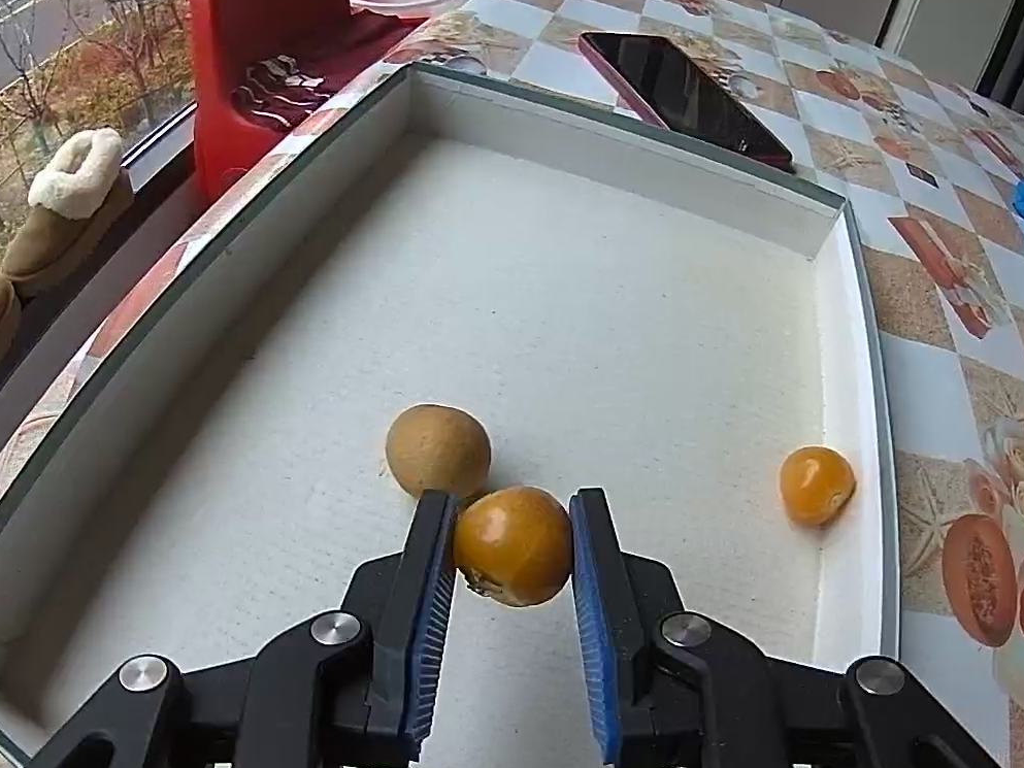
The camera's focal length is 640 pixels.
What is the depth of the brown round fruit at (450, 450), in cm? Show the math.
Physical span ≈ 2.6 cm
Endpoints: (385, 448), (490, 452)
Span in the image = √((490 - 385)² + (452 - 448)²) = 105 px
Distance from the camera = focal length × physical span / span in the image = 640 × 2.6 / 105 = 15.8 cm
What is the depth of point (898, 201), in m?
0.331
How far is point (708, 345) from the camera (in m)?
0.222
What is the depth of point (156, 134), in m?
0.916
